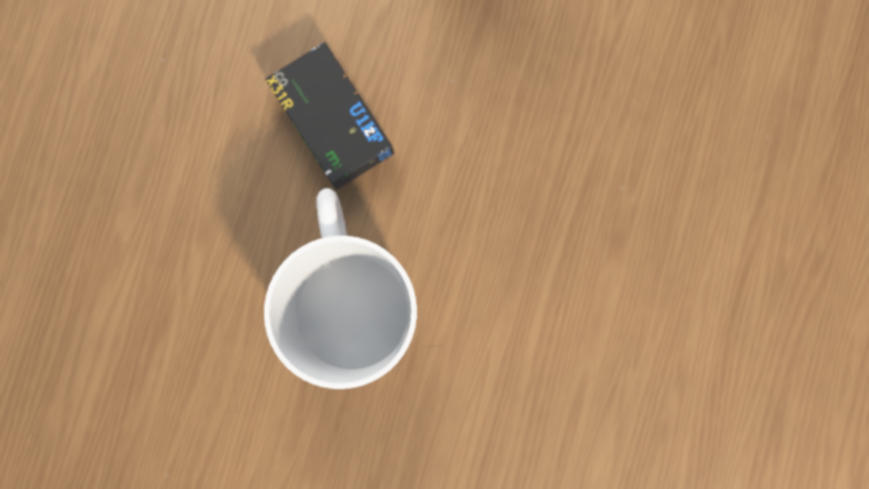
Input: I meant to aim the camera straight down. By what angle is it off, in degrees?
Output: ~5 deg
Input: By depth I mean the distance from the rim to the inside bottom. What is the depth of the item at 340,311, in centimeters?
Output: ~6.1 centimetres
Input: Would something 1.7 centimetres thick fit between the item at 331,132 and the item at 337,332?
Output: No
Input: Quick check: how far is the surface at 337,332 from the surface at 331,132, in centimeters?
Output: ~11.5 centimetres
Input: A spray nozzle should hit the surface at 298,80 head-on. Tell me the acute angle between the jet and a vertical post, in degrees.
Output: ~0 deg
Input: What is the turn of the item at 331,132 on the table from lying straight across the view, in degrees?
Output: ~57 deg
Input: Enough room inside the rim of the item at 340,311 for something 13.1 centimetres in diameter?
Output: No
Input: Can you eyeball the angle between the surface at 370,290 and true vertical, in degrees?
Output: ~90 deg
